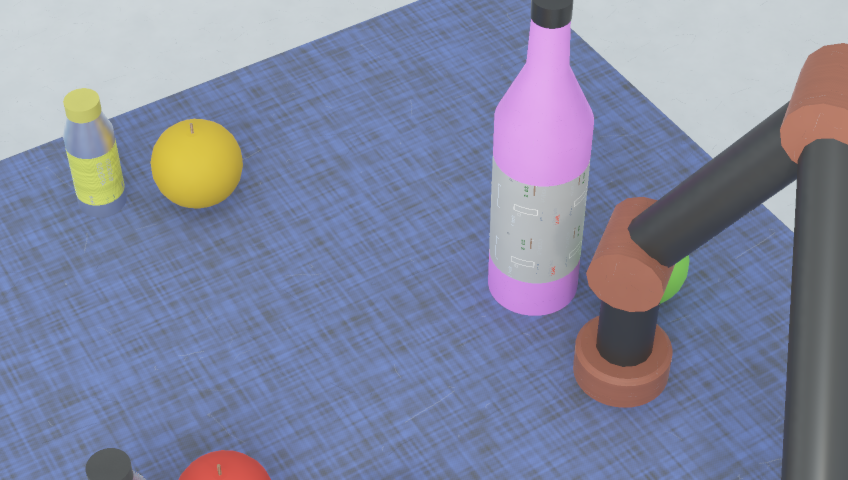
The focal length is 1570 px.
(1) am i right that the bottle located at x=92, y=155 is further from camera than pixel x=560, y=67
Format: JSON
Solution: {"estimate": true}
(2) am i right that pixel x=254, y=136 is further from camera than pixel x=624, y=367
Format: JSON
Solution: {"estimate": true}
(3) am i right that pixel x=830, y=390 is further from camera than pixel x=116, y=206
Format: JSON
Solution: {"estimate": false}
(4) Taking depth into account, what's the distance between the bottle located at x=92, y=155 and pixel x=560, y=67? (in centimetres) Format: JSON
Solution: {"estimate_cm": 43}
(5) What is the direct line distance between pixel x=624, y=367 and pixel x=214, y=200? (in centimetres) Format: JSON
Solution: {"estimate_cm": 39}
